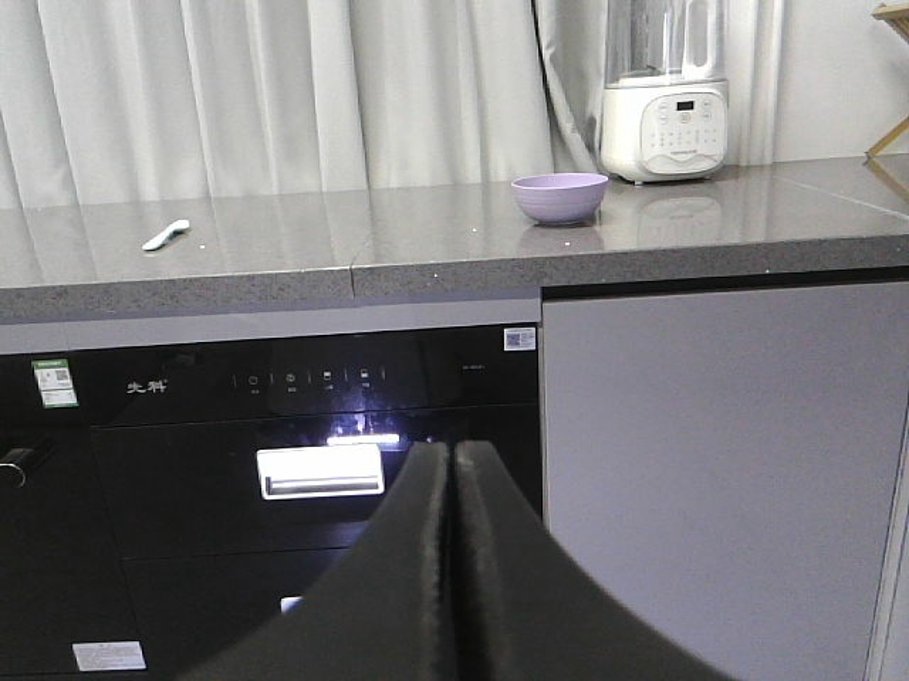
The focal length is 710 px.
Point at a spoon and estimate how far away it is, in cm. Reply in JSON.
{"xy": [164, 234], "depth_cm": 106.3}
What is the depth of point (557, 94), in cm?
139.5
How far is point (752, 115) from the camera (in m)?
1.39
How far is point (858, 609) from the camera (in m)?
1.02
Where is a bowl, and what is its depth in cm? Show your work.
Position in the image: (561, 196)
Opposite edges: (516, 199), (602, 199)
Span in the image = 602 - 516 = 86 px
Physical span ≈ 11.6 cm
Depth = focal length × physical span / span in the image = 710 × 11.6 / 86 = 95.8 cm
